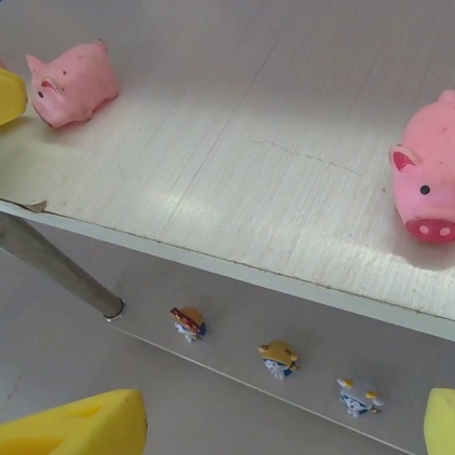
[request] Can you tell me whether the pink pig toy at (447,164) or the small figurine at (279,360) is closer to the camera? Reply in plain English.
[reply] The pink pig toy is nearer the lens.
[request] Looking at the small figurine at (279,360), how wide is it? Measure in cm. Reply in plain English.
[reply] My estimate is 2.8 cm.
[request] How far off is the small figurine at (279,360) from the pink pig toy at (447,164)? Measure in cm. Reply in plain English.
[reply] About 29.6 cm, straight-line.
